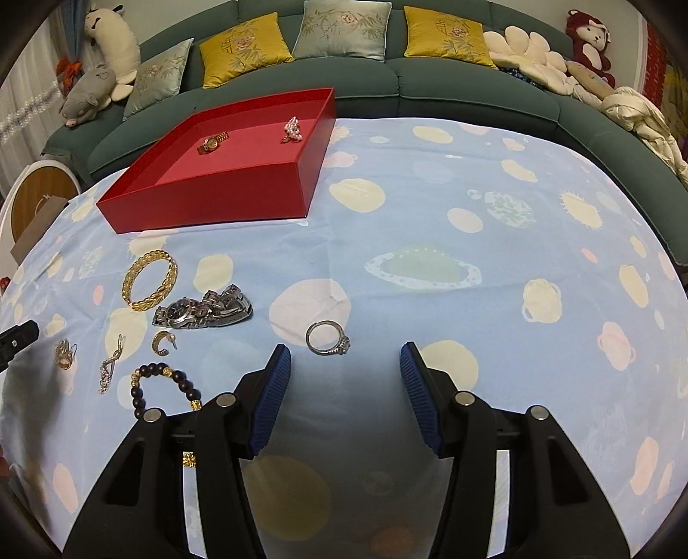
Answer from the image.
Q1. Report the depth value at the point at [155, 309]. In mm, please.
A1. around 158mm

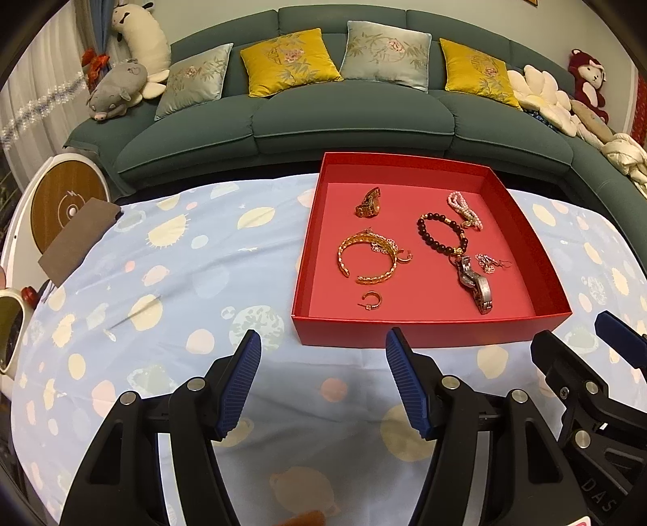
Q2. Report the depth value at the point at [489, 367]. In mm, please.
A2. around 167mm

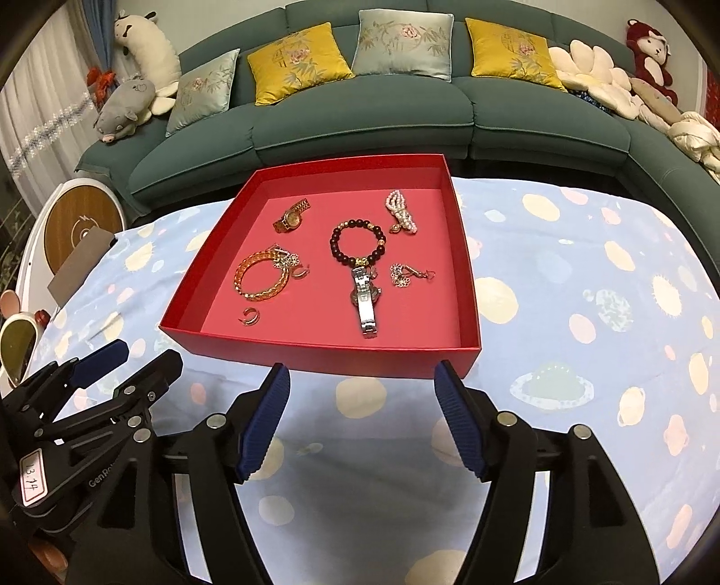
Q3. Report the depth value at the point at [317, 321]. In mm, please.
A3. around 227mm

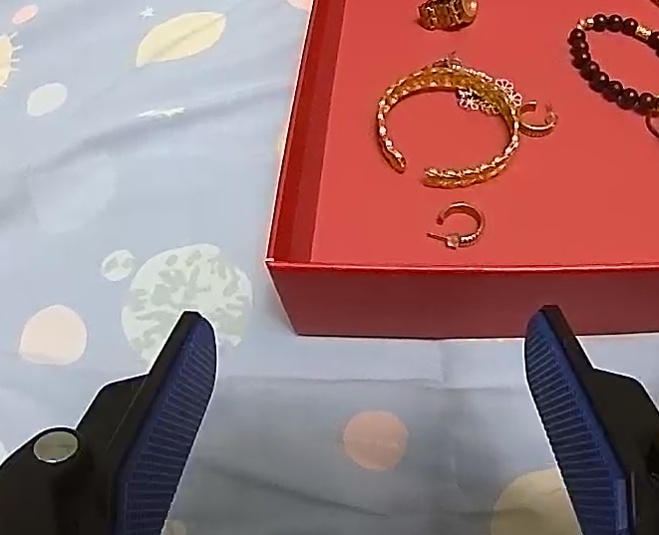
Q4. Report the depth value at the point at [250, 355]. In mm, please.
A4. around 209mm

